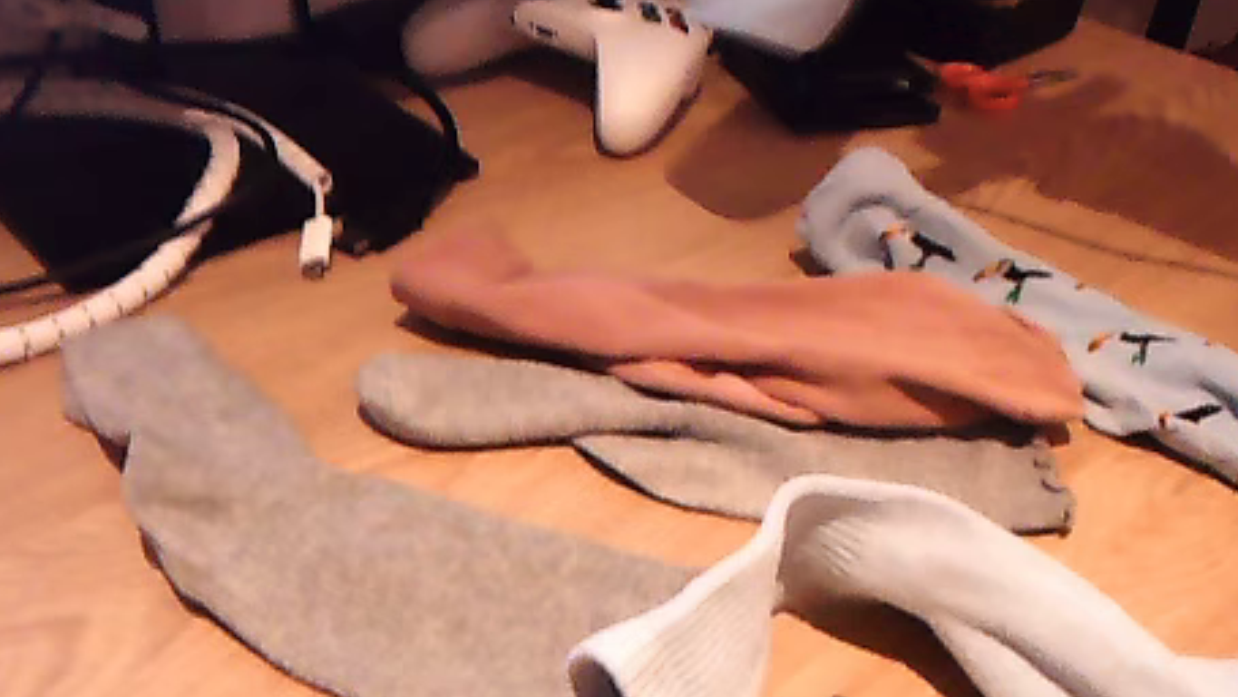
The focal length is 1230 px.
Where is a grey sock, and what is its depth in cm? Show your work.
Location: (692, 456)
Opposite edges: (362, 400), (1070, 500)
Apparent span = √((1070 − 362)² + (500 − 400)²) = 715 px
True span ≈ 23.8 cm
Depth = focal length × true span / apparent span = 1230 × 23.8 / 715 = 40.9 cm
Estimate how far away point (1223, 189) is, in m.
0.625
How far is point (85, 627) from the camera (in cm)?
34.1
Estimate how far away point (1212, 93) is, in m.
0.724
